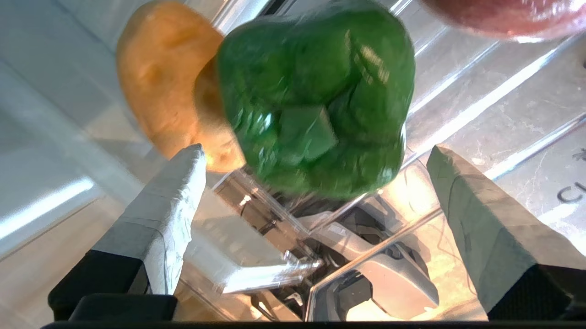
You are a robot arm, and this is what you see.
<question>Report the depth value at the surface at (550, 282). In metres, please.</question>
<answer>0.069 m</answer>
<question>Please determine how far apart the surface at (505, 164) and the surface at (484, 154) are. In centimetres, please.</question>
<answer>8.3 cm</answer>
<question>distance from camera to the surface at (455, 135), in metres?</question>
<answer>1.005 m</answer>
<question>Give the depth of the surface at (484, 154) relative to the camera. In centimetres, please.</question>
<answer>101.0 cm</answer>
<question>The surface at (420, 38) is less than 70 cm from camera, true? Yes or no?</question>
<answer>No</answer>
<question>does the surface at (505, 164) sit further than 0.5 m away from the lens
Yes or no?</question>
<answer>Yes</answer>
